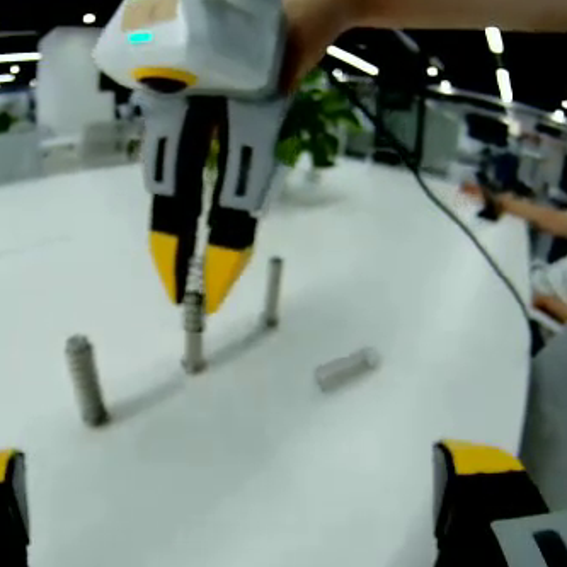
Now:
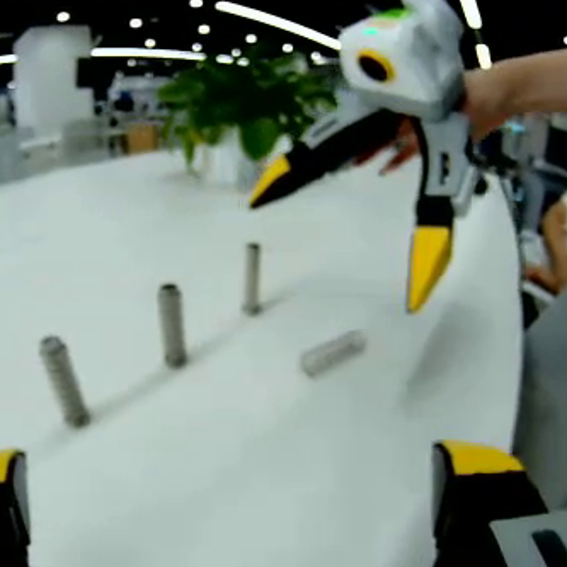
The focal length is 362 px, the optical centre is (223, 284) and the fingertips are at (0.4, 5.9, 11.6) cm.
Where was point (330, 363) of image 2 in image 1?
[344, 379]
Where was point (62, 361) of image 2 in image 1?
[86, 361]
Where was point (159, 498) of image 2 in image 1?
[175, 500]
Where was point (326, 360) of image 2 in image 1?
[340, 375]
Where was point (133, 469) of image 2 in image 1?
[150, 470]
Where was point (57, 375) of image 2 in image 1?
[79, 374]
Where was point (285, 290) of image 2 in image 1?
[304, 304]
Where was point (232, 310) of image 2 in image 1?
[251, 320]
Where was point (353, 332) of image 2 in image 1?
[367, 349]
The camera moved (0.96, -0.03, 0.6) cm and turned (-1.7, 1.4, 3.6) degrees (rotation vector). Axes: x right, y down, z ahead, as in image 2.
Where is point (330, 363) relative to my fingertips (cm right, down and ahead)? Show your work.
Match in image 1: (344, 379)
Lens distortion: small
With the camera's turn undone = (344, 379) rotated by (1.7, -1.4, -3.6) degrees = (339, 360)
Disparity in x = 339 - 330 = 9 px, too small to triangulate
Depth by eye: about 23.8 cm
Right of the camera: about 7.3 cm
Down from the camera: about 5.5 cm
From the fingertips = (right, down, depth) - fingertips = (7.3, 5.5, 23.8) - (0.4, 5.9, 11.6) = (6.9, -0.4, 12.2) cm
Between the fingers? no
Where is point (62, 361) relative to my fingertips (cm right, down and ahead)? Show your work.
Match in image 1: (86, 361)
Lens distortion: too large to triangulate
Depth by eye: about 16.7 cm
Right of the camera: about -8.2 cm
Down from the camera: about 3.9 cm
From the fingertips = (right, down, depth) - fingertips = (-8.2, 3.9, 16.7) - (0.4, 5.9, 11.6) = (-8.6, -2.0, 5.1) cm
Between the fingers? no
